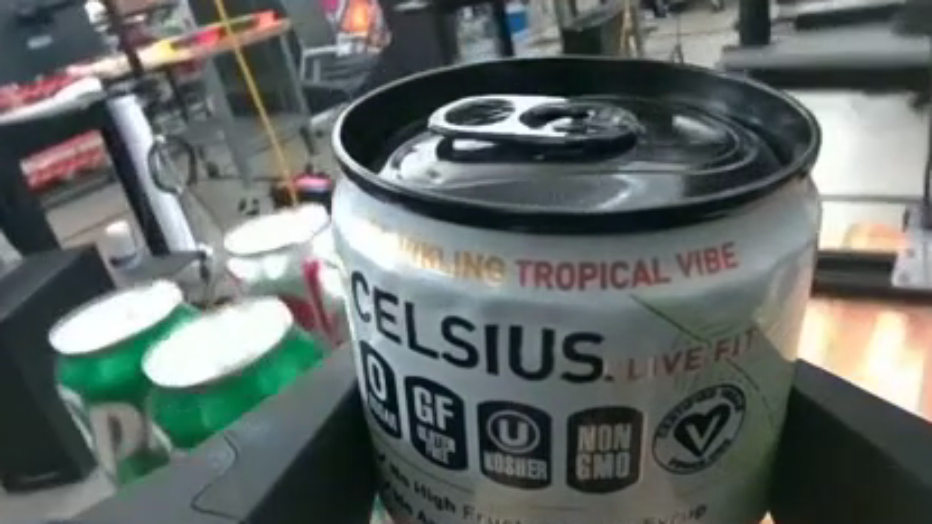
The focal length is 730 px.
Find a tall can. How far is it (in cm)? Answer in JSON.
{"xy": [579, 207], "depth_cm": 6.8}
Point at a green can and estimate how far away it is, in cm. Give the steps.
Position in the image: (236, 354)
Endpoints: (150, 413), (293, 316)
Size in the image = sqrt((293 - 150)^2 + (413 - 316)^2) = 173 px
Physical size: about 5.8 cm
Distance = focal length * physical size / size in the image = 730 * 5.8 / 173 = 24.5 cm
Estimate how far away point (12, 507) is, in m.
2.059
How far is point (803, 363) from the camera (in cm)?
9.6
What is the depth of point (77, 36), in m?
2.963
